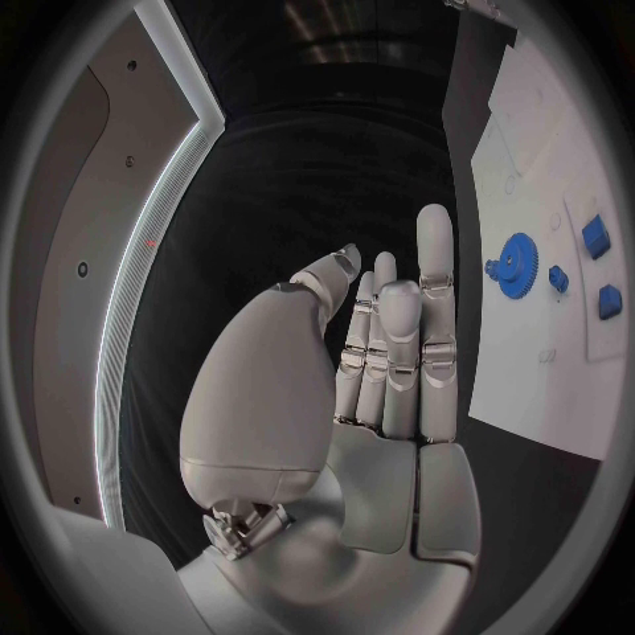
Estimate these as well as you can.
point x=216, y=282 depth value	722 millimetres.
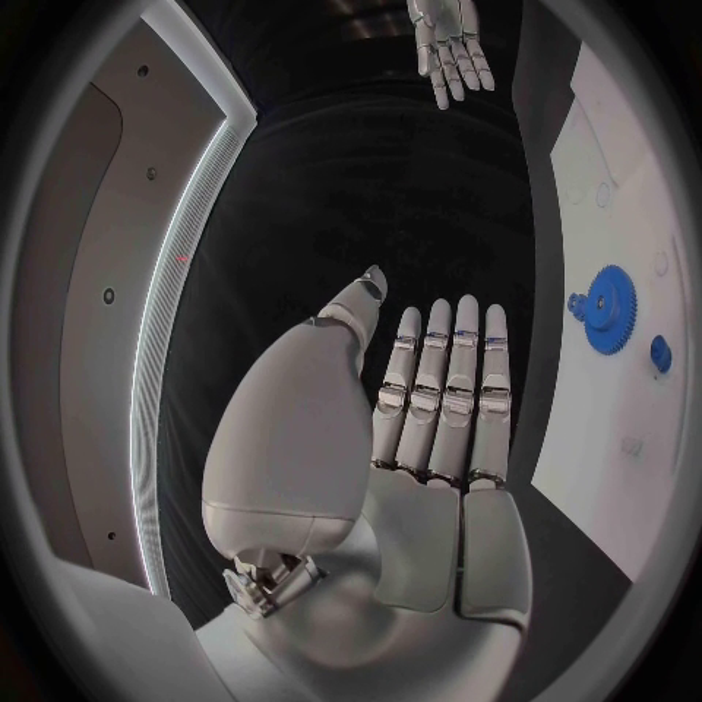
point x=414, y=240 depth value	558 millimetres.
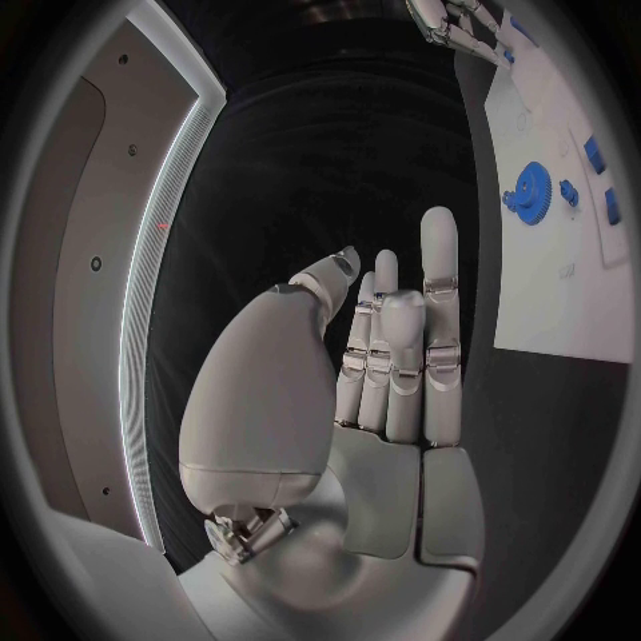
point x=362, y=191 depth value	581 millimetres.
